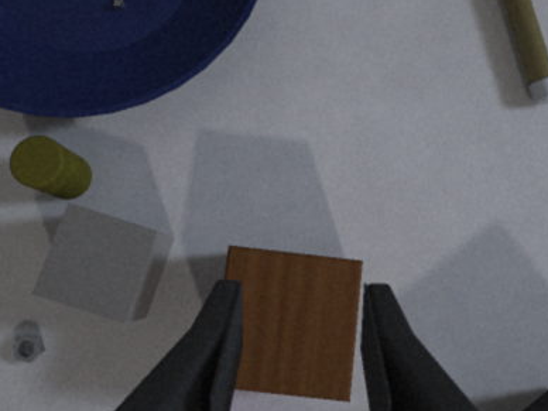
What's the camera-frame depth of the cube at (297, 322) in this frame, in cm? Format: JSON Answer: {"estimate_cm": 19.0}
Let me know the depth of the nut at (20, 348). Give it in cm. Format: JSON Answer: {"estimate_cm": 23.3}
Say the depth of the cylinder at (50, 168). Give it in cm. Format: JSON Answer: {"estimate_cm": 21.1}
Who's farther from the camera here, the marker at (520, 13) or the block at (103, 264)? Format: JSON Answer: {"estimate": "marker"}
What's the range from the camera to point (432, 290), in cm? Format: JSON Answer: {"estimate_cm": 23.7}
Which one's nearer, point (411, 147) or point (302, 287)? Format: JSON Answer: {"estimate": "point (302, 287)"}
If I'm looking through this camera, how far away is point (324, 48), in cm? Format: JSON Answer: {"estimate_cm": 25.1}
